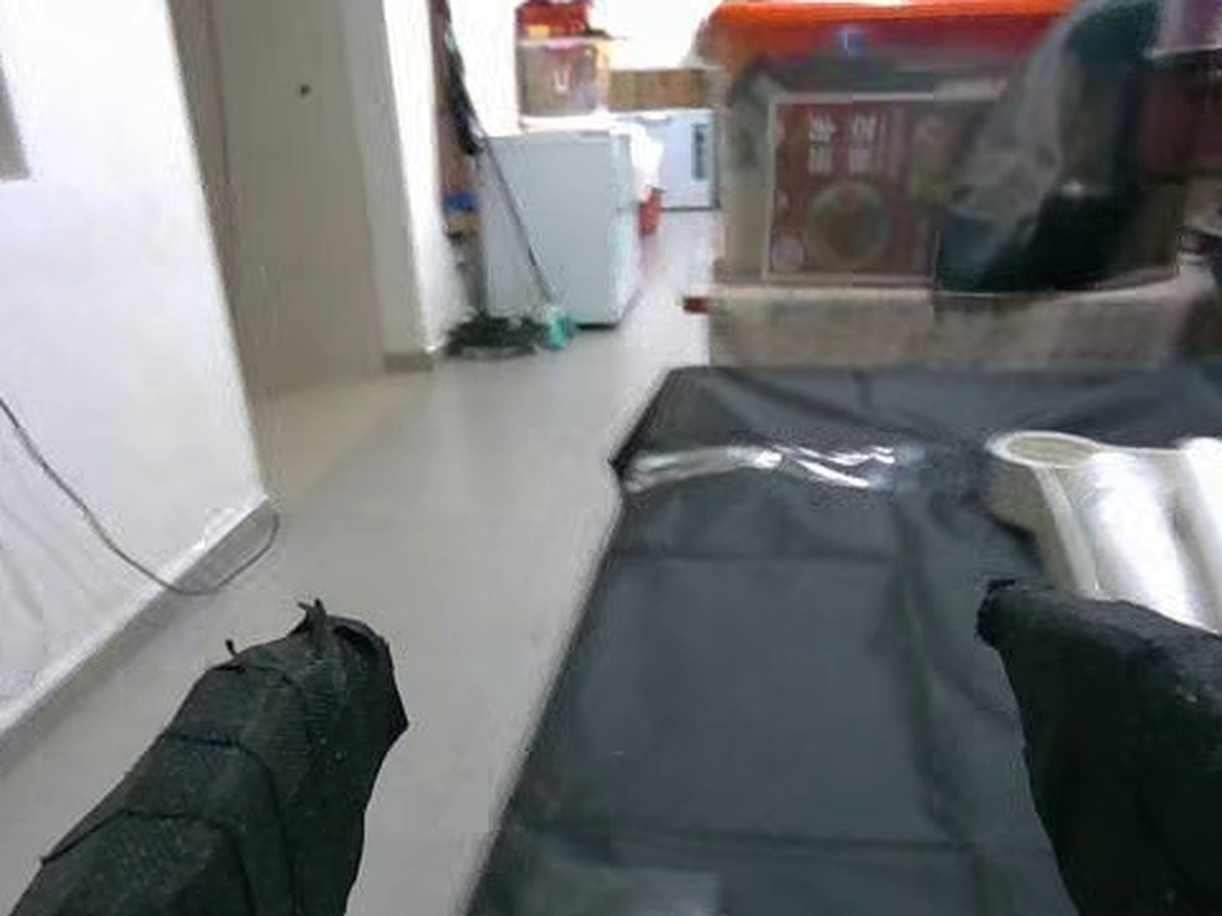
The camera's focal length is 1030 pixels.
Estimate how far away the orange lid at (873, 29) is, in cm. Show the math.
Real size: about 32.8 cm
Edges: (704, 36), (1047, 23)
Size in pixels = sqrt((1047 - 704)^2 + (36 - 23)^2) = 343 px
Distance = focal length * real size / size in pixels = 1030 * 32.8 / 343 = 98.5 cm
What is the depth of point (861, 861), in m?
0.312
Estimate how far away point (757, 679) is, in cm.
40.2
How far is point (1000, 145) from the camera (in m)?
1.011
